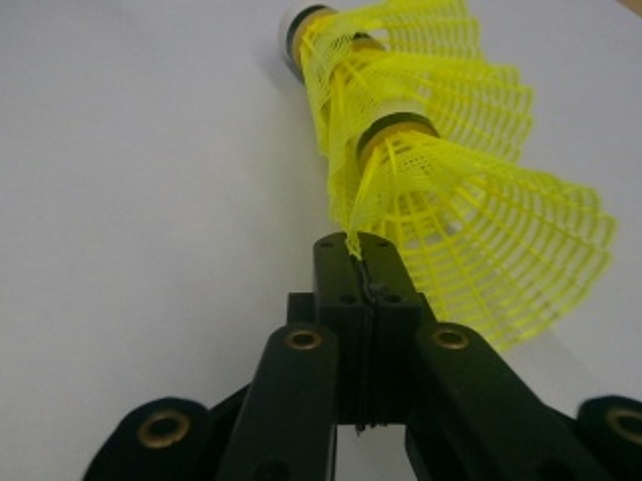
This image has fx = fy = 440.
how far pixel 366,265 from pixel 624,425
Answer in cm. It's about 4.9 centimetres.
Do you think pixel 7,199 or pixel 452,451 is closer to the camera? pixel 452,451
What's the camera depth reading for pixel 366,265? Answer in cm. 9.0 centimetres from the camera.
How far would I have to move to get from pixel 452,451 to pixel 7,199 in a straight line? Answer in cm. Around 13.7 centimetres, point to point.
Does the camera see pixel 580,329 at a greater distance than pixel 324,327? (Y/N) Y
distance from camera to pixel 624,425? Answer in cm. That's 5.4 centimetres.
Is it more than 7 centimetres from the camera to pixel 295,283? (Y/N) Y
